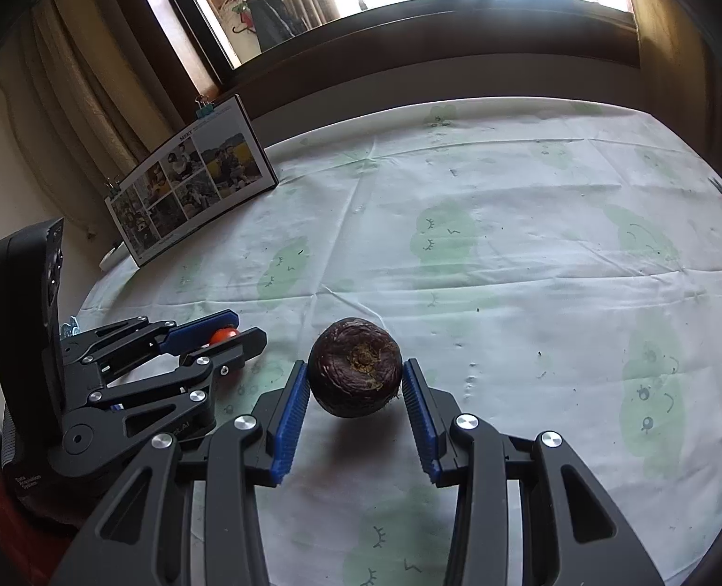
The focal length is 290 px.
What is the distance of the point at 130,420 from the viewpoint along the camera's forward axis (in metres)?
0.080

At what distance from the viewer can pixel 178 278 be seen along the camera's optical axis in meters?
0.289

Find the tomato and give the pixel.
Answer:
[222, 334]

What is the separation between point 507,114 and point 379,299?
1.010ft

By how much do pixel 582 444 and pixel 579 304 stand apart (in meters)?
0.072

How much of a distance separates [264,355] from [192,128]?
33.2 cm

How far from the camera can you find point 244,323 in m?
0.198

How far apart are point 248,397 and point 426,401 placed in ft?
0.374

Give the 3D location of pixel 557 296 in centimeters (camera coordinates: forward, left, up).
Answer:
(12.6, -10.4, -0.2)

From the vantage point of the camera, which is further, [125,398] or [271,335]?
[271,335]

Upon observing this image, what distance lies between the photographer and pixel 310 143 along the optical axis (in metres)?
0.376

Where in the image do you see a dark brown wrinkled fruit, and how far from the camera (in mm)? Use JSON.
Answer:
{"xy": [356, 366], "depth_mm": 111}

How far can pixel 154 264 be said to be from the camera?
362mm

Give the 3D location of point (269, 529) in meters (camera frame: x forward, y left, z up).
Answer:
(0.100, 0.044, -0.115)

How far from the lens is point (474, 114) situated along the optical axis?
29.2 centimetres

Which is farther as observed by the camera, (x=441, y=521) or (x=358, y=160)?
(x=358, y=160)

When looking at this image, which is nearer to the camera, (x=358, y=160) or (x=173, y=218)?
(x=358, y=160)

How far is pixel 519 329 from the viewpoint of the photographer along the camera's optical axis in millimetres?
125

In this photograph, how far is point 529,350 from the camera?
11.6 centimetres
